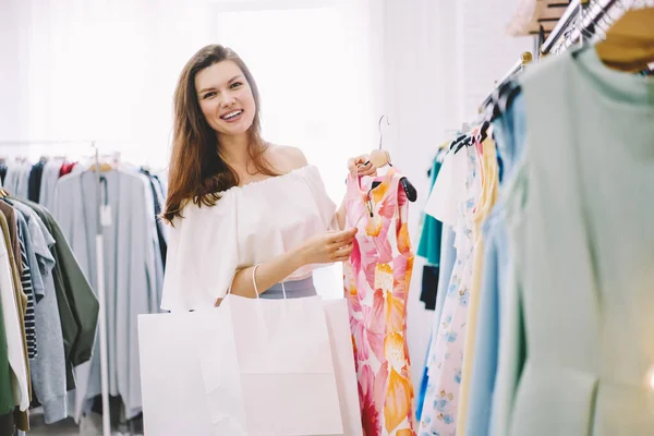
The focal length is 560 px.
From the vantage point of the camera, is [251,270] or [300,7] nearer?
[251,270]

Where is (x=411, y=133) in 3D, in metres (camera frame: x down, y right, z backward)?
(-0.45, 0.45, -2.97)

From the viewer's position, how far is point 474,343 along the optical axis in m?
0.72

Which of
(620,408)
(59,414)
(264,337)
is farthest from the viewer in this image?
(59,414)

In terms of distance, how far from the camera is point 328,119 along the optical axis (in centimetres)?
308

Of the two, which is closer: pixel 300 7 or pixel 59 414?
pixel 59 414

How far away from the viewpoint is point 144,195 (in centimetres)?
254

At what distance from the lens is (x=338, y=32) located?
10.1 ft

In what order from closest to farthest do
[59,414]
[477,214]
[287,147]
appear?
[477,214]
[287,147]
[59,414]

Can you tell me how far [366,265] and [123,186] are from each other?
1621 mm

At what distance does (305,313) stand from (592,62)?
2.66 feet

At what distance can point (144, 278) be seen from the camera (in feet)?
8.25

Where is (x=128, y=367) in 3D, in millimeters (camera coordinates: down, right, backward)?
(674, -894, -2520)

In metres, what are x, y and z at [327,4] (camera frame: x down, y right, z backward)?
(-1.18, 0.00, -3.11)

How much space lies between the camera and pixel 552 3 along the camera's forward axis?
1.36 metres

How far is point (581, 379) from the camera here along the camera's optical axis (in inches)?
22.3

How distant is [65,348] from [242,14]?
2013mm

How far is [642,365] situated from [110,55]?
3153 mm

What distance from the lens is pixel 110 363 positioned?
2.53m

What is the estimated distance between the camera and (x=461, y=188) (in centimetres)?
139

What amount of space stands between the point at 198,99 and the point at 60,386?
123 cm

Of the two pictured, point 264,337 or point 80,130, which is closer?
point 264,337

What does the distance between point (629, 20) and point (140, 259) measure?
2293 mm
